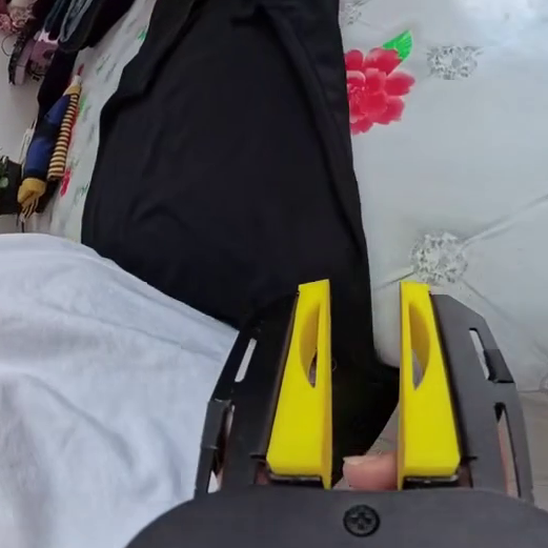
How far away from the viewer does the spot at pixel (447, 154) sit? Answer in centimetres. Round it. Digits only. 15
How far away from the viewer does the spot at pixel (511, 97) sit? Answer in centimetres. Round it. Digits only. 13
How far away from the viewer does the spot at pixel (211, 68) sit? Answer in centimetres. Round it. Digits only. 30
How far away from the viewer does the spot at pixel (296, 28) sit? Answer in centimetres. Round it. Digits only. 22
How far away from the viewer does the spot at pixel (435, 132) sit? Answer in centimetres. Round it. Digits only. 16
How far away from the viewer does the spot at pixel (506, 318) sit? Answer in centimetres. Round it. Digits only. 13
